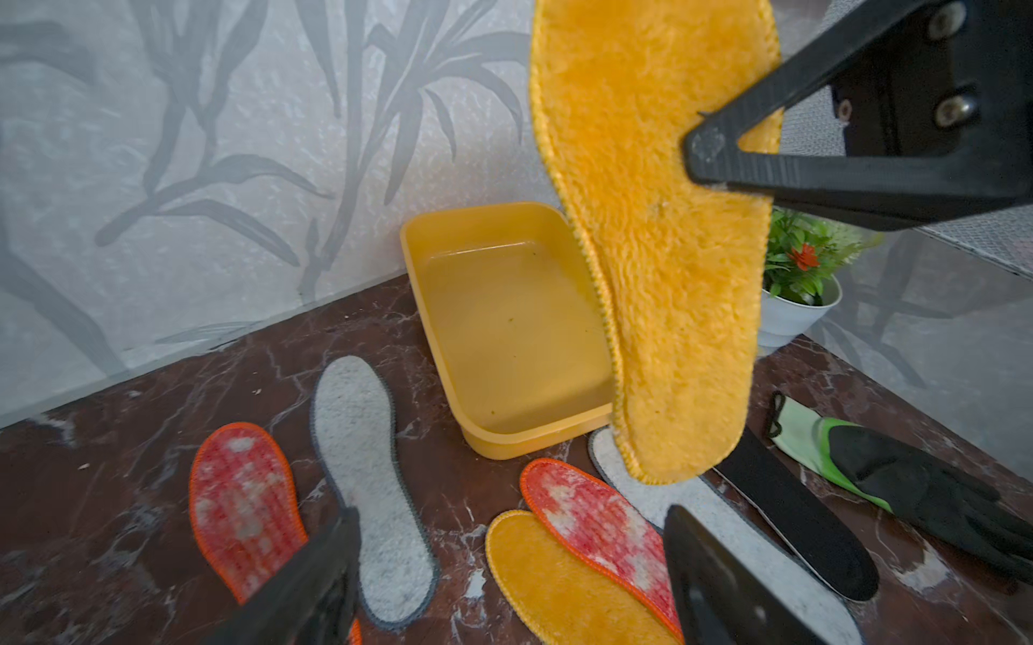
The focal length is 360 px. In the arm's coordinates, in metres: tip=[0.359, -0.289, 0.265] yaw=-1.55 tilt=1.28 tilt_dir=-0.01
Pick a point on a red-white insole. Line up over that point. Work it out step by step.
Red-white insole: pixel (246, 514)
Going straight down, the gripper lands: below the picture
Error right in the picture: about -0.206 m
Error up in the picture: about 0.082 m
Picture right, in the arm's axes = (cos(yaw), sin(yaw)) = (cos(-1.55), sin(-1.55)) = (0.021, -1.000)
Picture up, in the arm's axes = (-sin(yaw), cos(yaw)) = (1.000, 0.021)
Move = error right * picture right + error up * picture up = -0.206 * (0.021, -1.000) + 0.082 * (1.000, 0.021) = (0.078, 0.208) m
Target = tip + move = (0.359, -0.289) + (0.078, 0.208) = (0.437, -0.081) m
Length of the move = sqrt(0.078^2 + 0.208^2) = 0.222 m
Lined up before the move (within 0.02 m)? 0.222 >= 0.02, so no
